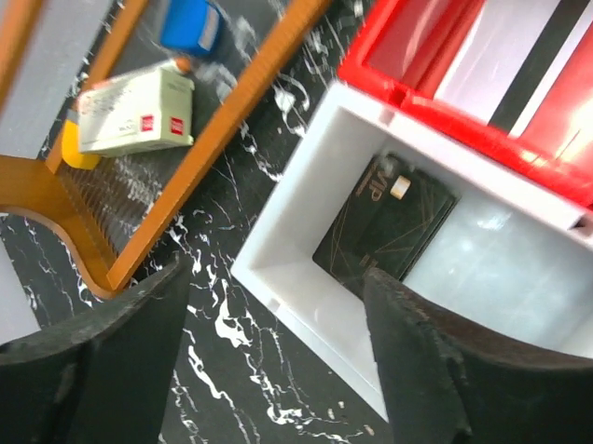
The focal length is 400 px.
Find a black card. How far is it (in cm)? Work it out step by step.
Position in the image: (398, 205)
Opposite edges: (343, 285), (420, 171)
Size in pixels = sqrt((420 - 343)^2 + (285 - 171)^2) = 138 px
Physical size: about 8.8 cm
Depth = focal length * physical size / size in pixels = 400 * 8.8 / 138 = 25.5 cm
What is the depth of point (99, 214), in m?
0.413
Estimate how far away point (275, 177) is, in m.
0.311
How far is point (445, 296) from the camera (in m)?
0.243
